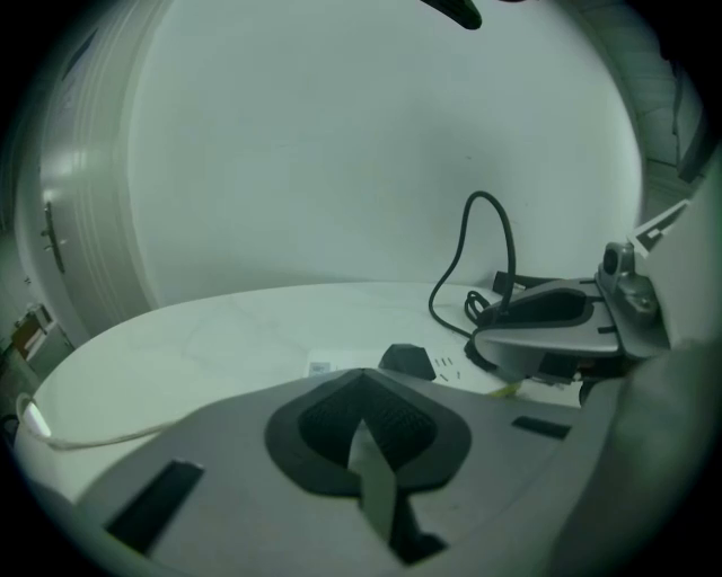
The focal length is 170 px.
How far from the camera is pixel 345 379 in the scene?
9.2 centimetres

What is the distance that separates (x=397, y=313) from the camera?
0.768ft

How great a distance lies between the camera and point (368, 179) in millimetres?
229

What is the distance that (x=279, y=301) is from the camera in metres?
0.237

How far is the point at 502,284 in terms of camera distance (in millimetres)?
310

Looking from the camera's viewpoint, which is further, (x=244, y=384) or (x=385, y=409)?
(x=244, y=384)

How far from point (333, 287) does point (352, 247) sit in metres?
0.077

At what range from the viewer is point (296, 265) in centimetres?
28.8

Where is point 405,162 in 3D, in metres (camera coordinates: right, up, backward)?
(0.066, 0.187, -0.219)

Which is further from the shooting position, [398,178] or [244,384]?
[398,178]

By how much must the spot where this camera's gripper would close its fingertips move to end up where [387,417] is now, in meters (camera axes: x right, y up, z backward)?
(0.006, -0.018, 0.031)

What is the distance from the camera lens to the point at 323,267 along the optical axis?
0.296m

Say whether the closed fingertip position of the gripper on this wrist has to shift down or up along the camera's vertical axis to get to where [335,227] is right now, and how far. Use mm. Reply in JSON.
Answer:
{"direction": "up", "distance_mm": 149}

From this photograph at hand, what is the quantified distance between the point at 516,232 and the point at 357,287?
0.357 meters

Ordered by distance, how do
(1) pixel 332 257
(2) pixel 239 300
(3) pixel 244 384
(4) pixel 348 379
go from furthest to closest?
(1) pixel 332 257, (2) pixel 239 300, (3) pixel 244 384, (4) pixel 348 379

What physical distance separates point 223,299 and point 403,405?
0.285 metres

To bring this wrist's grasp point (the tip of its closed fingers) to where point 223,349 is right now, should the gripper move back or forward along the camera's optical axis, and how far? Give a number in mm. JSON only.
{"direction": "forward", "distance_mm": 40}

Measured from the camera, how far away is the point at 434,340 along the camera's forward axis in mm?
186

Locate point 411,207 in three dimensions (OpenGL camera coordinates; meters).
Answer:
(0.080, 0.128, -0.256)

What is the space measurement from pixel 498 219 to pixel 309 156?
351 mm

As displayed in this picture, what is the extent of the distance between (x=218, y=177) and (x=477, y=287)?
1.774 ft

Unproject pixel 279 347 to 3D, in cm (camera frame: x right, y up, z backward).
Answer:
(-8.8, -6.6, -16.6)

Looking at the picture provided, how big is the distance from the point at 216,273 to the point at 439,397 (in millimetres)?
385

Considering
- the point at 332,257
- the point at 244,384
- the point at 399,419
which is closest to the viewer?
the point at 399,419

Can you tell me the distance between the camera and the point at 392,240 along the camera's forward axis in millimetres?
284

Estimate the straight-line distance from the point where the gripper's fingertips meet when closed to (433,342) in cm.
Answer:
10.7

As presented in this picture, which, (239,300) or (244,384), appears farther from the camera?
(239,300)
